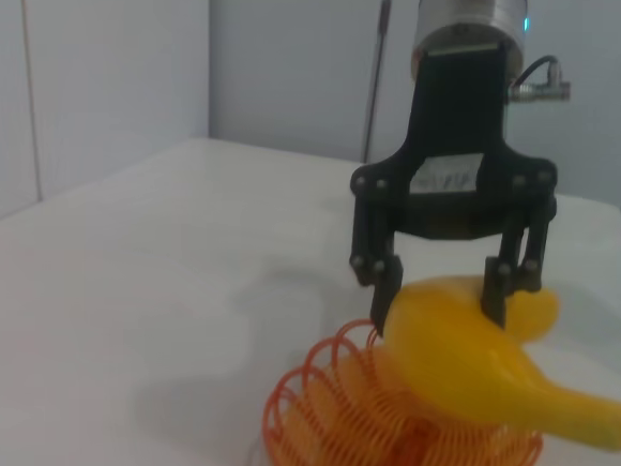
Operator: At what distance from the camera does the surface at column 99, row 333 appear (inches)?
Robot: 17.3
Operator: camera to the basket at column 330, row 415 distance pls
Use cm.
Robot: 33.7
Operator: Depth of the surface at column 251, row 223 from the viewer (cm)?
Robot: 64.1
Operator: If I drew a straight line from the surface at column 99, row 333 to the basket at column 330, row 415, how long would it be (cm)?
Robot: 18.5
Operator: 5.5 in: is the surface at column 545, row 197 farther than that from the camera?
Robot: Yes.
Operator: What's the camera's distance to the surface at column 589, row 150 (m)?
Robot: 0.821
